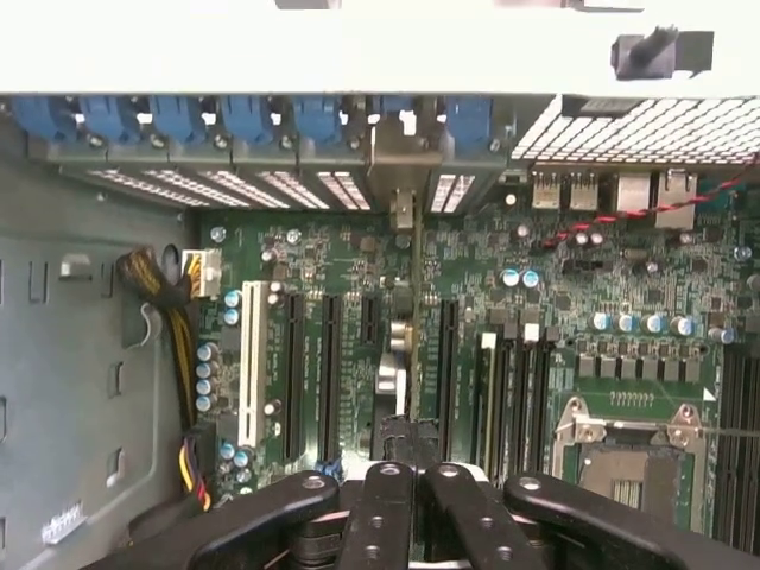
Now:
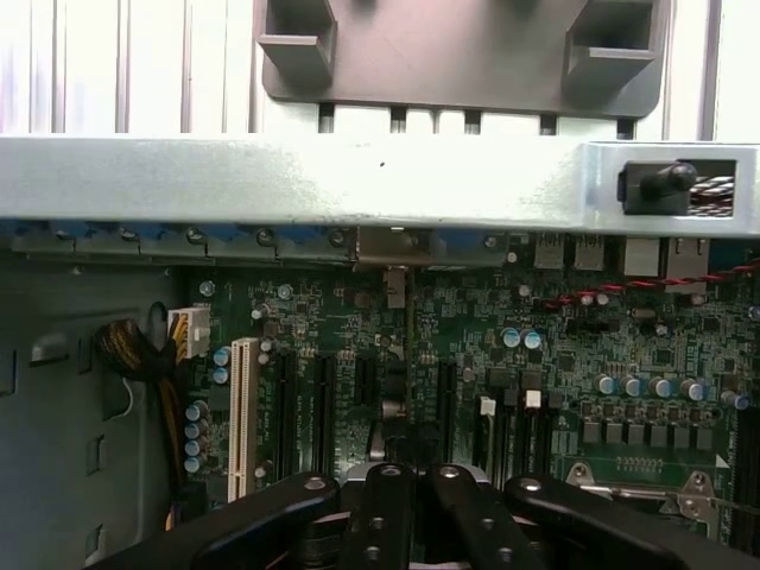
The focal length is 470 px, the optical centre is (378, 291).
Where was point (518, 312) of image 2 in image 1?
[516, 254]
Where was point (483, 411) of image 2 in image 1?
[484, 345]
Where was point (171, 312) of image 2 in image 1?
[185, 252]
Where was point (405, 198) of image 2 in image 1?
[424, 67]
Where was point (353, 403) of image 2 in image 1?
[359, 342]
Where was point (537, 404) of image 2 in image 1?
[535, 337]
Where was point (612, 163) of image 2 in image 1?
[605, 33]
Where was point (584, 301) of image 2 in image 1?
[580, 239]
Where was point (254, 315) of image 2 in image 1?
[264, 257]
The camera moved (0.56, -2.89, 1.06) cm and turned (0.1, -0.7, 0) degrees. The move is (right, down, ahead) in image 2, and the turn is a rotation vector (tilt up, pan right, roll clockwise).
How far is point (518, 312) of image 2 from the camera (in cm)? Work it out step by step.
Match in image 1: (516, 254)
Lens distortion: small
Without the rotation = (516, 254) rotated by (-0.1, 0.7, 0) degrees = (522, 255)
Parallax in y = 255 − 312 = -57 px
Pixels from centre = 255 − 291 = -36 px
Depth = (focal length × move down − pixels from centre × move ahead) ÷ parallax = (470 × (-2.89) − (-36) × 1.06) ÷ (-57) = (-1358.3 − (-38.16)) ÷ (-57) = -1320.14 ÷ (-57) = 23.2 cm
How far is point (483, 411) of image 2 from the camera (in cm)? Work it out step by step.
Match in image 1: (484, 345)
Lens distortion: small
Without the rotation = (484, 345) rotated by (-0.1, 0.7, 0) degrees = (490, 346)
Parallax in y = 346 − 411 = -65 px
Pixels from centre = 346 − 291 = 55 px
Depth = (focal length × move down − pixels from centre × move ahead) ÷ parallax = (470 × (-2.89) − 55 × 1.06) ÷ (-65) = (-1358.3 − 58.3) ÷ (-65) = -1416.6 ÷ (-65) = 21.8 cm
